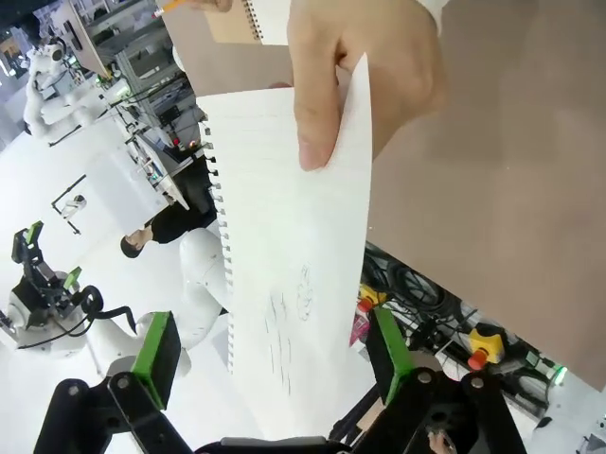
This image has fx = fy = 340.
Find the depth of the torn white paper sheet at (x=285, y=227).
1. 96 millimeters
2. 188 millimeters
2. 188 millimeters
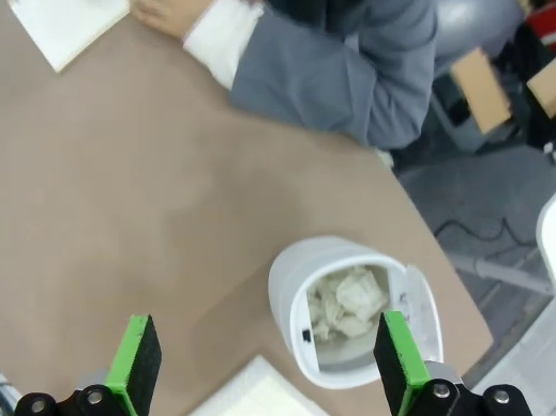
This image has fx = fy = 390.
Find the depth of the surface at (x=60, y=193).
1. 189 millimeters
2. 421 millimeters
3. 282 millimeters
2. 421 millimeters
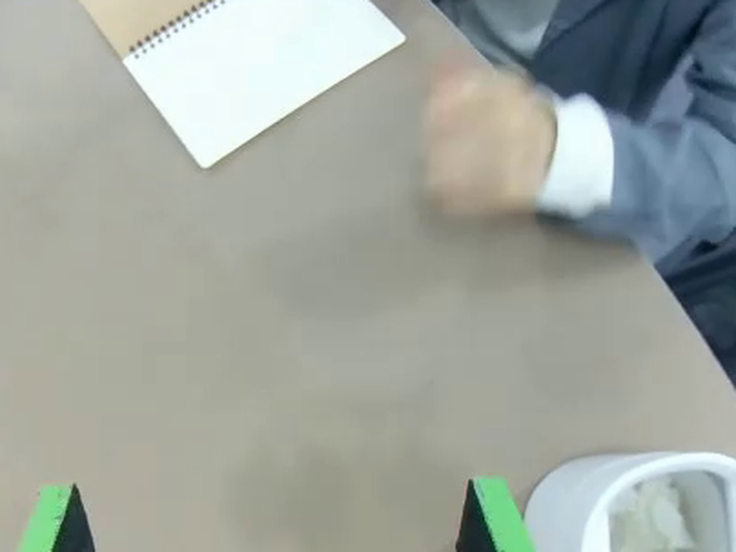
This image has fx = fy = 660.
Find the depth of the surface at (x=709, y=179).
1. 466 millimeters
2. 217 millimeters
1. 466 millimeters
